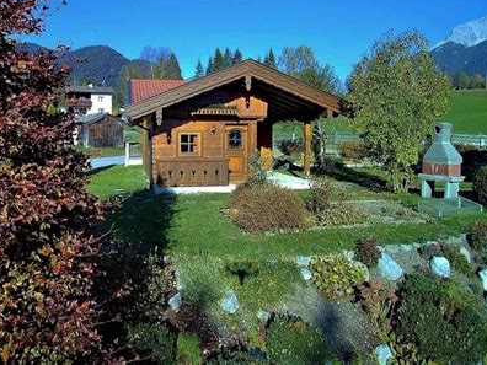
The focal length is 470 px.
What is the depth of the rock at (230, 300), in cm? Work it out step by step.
Opposite edges: (229, 289), (229, 313)
Actual size ≈ 36.8 cm
Apparent size = 313 − 289 = 24 px
Depth = focal length × actual size / apparent size = 470 × 36.8 / 24 = 720.7 cm
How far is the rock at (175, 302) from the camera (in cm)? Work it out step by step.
Opposite edges: (176, 292), (176, 310)
Actual size ≈ 27.2 cm
Apparent size = 310 − 292 = 18 px
Depth = focal length × actual size / apparent size = 470 × 27.2 / 18 = 710.2 cm
